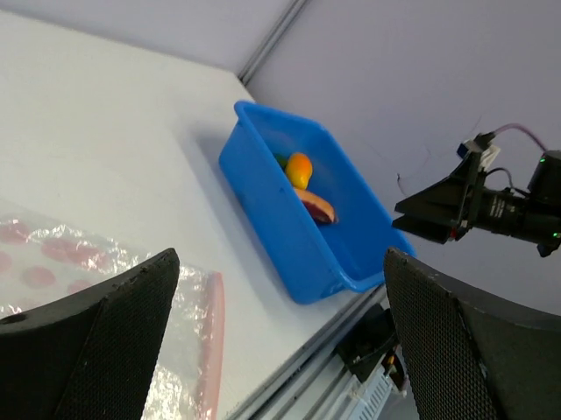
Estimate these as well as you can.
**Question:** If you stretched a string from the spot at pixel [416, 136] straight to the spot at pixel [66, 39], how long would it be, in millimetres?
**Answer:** 747 millimetres or so.

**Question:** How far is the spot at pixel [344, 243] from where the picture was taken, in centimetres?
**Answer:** Looks like 76.4 centimetres.

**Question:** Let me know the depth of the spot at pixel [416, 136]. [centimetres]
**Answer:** It's 82.0 centimetres away.

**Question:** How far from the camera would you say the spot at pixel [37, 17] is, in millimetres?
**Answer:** Looks like 584 millimetres.

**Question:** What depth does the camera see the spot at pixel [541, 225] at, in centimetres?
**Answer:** Somewhere near 43.6 centimetres.

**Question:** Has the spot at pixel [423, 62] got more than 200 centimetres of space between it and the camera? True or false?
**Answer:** false

